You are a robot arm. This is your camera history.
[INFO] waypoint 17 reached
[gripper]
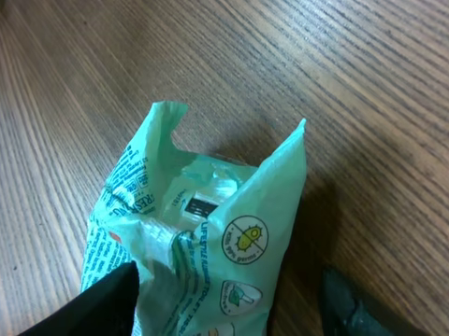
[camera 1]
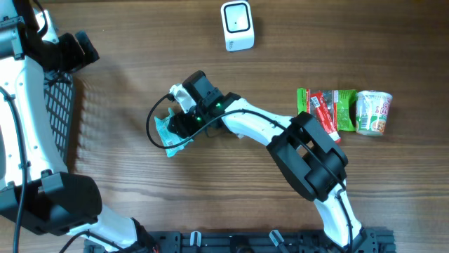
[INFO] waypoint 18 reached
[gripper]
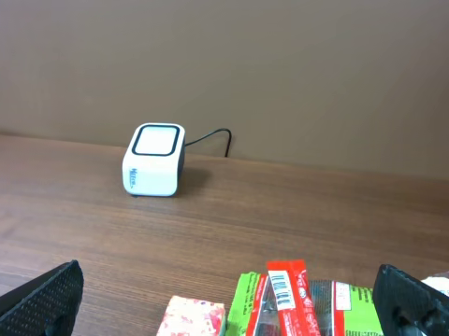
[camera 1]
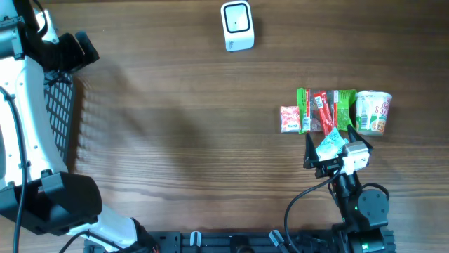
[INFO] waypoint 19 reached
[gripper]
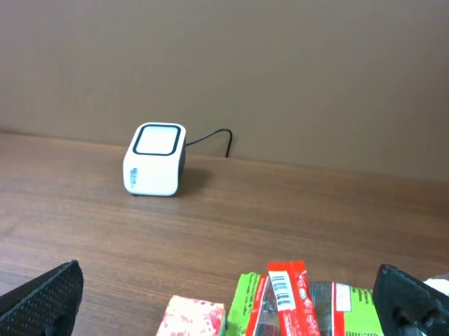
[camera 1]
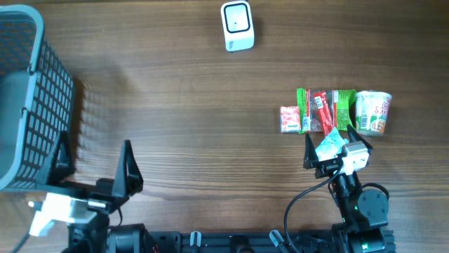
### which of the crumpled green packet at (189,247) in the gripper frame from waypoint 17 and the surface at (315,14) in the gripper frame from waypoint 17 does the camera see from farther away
the surface at (315,14) in the gripper frame from waypoint 17

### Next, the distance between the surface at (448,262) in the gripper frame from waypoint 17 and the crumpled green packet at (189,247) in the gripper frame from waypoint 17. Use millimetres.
74 mm

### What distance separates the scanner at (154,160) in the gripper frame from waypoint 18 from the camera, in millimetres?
482 mm

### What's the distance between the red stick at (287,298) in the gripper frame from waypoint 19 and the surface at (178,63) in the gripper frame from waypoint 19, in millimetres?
483 mm

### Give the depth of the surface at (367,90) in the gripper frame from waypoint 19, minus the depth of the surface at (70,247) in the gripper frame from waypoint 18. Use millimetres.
155 mm

